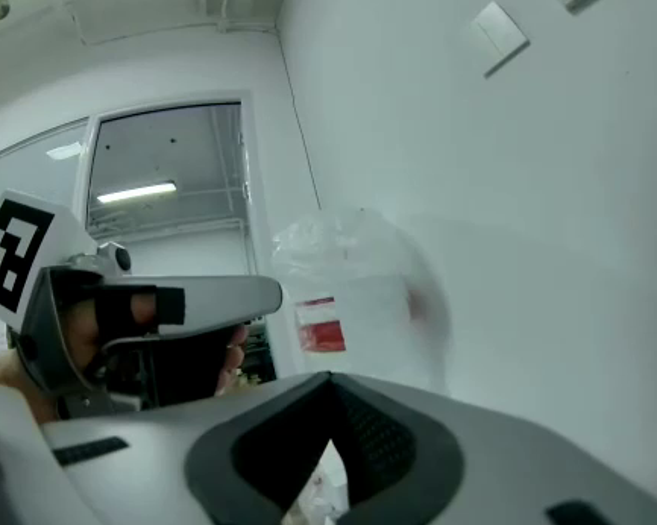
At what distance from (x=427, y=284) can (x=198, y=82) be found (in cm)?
160.4

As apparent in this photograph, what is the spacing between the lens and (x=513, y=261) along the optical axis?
0.27m

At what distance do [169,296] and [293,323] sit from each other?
0.95 metres

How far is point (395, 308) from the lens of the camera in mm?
401

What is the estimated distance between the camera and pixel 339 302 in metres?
0.39

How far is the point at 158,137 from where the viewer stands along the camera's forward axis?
252.3 cm

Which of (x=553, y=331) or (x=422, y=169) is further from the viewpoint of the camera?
(x=422, y=169)

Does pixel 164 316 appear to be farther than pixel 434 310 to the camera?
No

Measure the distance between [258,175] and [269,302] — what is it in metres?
1.10

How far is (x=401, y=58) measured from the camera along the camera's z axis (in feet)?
1.24

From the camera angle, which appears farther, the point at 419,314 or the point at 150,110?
the point at 150,110

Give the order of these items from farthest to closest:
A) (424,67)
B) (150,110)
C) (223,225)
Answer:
1. (223,225)
2. (150,110)
3. (424,67)

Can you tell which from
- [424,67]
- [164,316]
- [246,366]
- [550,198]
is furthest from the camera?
[246,366]

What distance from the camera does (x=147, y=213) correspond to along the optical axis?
3687mm

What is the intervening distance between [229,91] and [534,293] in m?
1.59

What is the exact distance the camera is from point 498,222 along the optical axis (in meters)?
0.28

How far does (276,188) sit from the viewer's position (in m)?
1.07

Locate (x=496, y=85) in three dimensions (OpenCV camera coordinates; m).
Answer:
(0.236, -0.254, 0.229)

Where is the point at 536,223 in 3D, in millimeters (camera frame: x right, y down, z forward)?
(267, -51, 228)

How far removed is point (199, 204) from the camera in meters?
4.05

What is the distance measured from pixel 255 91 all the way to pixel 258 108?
13.7cm

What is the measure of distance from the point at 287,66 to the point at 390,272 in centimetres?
146.7

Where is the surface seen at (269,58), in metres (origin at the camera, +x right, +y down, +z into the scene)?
(-0.396, -1.301, 1.164)
